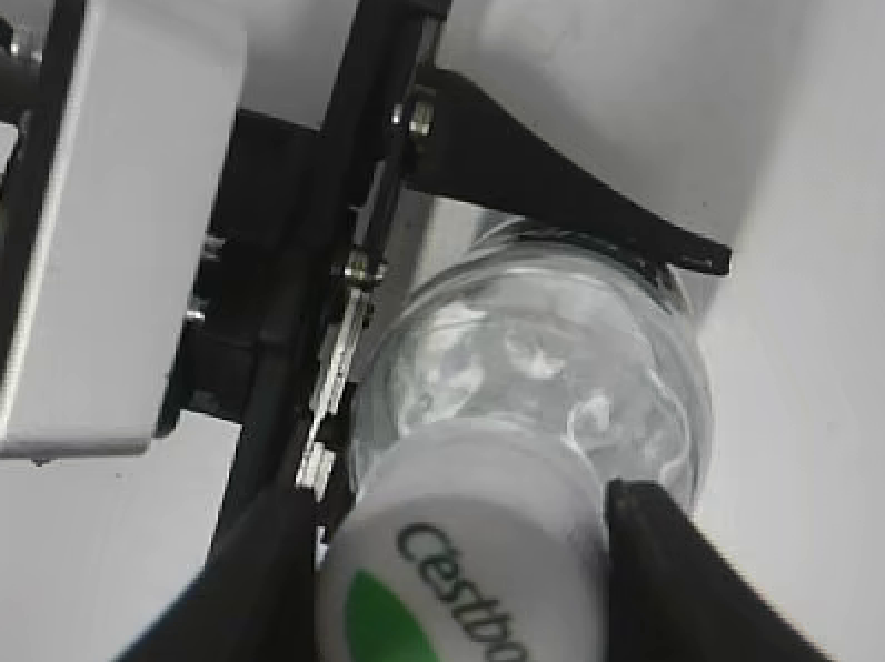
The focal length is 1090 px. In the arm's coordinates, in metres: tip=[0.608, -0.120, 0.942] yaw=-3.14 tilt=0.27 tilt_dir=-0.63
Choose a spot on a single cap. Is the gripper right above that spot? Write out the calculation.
Single cap: pixel (461, 616)
Where the gripper would land: (466, 573)
Gap right in the image ~ 0.001 m
Gap up in the image ~ -0.001 m
Image right, in the arm's axes = (cos(yaw), sin(yaw)) = (cos(-3.14), sin(-3.14)) = (-1.000, -0.002)
Image up, in the arm's axes = (-sin(yaw), cos(yaw)) = (0.002, -1.000)
Move = gap right * image right + gap up * image up = 0.001 * (-1.000, -0.002) + (-0.001) * (0.002, -1.000) = (-0.001, 0.001) m
Target = tip + move = (0.608, -0.120) + (-0.001, 0.001) = (0.607, -0.119) m
Distance to move = sqrt((-0.001)**2 + 0.001**2) = 0.001 m
Lined up (within 0.02 m)? 0.001 < 0.02, so yes
